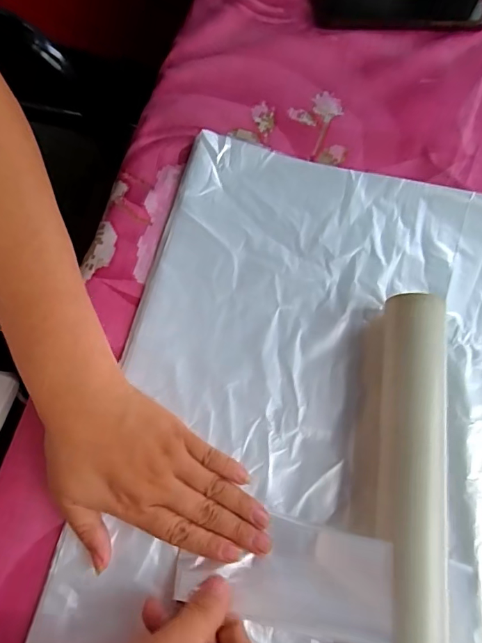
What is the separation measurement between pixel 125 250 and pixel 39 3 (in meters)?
0.58

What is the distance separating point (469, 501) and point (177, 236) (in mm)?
275

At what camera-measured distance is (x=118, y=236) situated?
358mm

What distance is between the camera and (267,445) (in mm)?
310

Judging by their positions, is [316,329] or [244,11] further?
[244,11]

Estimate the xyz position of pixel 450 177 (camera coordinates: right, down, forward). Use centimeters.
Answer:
(17.5, -12.1, 38.8)

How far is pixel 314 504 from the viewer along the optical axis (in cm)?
29.7

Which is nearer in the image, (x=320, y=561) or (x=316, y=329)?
(x=320, y=561)

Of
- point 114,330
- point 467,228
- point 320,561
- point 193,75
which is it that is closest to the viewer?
point 320,561

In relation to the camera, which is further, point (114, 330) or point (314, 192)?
point (314, 192)

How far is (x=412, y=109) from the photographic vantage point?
1.337 feet

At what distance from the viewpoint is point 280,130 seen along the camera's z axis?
399 millimetres

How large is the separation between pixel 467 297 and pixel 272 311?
0.481 feet

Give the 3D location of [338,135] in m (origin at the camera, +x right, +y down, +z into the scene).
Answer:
(0.084, -0.163, 0.397)

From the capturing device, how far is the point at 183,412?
313mm

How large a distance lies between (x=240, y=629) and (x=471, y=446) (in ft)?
0.61

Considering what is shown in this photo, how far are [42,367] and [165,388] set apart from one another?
0.287 feet

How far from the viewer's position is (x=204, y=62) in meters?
0.42

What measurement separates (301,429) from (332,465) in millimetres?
31

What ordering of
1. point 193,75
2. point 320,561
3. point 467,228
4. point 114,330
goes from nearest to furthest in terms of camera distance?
point 320,561 < point 114,330 < point 467,228 < point 193,75

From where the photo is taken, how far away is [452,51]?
433mm

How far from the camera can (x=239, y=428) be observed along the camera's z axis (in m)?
0.31

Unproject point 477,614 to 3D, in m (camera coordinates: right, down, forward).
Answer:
(0.139, 0.173, 0.278)
